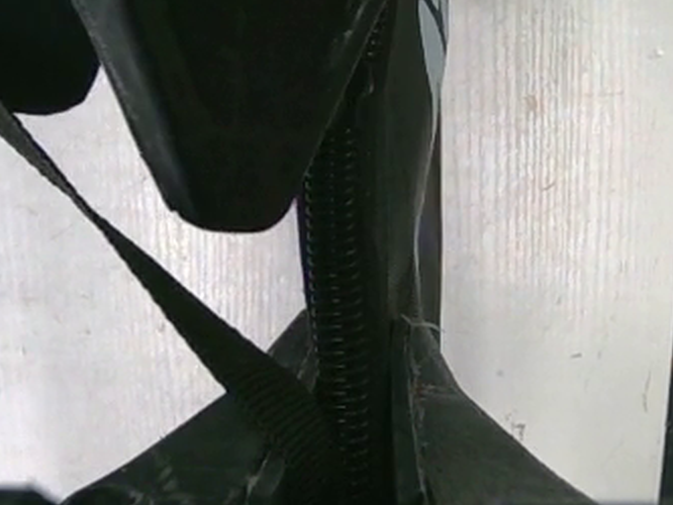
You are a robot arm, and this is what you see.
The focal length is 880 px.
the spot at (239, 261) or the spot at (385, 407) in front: spot at (385, 407)
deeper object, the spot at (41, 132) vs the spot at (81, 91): spot at (41, 132)
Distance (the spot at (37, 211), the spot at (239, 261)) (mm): 80
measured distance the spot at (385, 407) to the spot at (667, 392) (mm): 300
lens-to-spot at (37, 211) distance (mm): 346
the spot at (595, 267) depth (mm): 356
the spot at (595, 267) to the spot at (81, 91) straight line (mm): 279
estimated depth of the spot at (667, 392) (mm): 370
